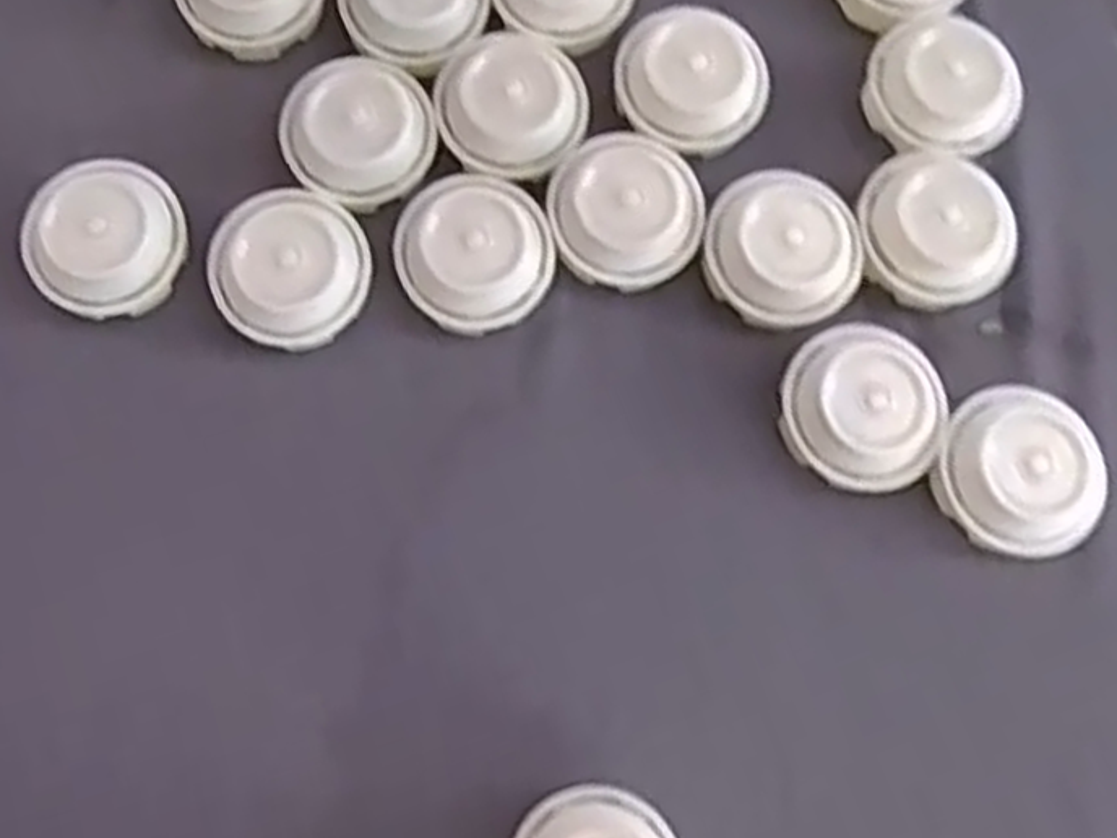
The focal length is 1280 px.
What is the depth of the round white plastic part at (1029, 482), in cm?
52.7
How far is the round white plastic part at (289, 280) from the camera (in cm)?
54.1
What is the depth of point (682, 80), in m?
0.558
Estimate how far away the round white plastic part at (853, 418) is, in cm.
53.6
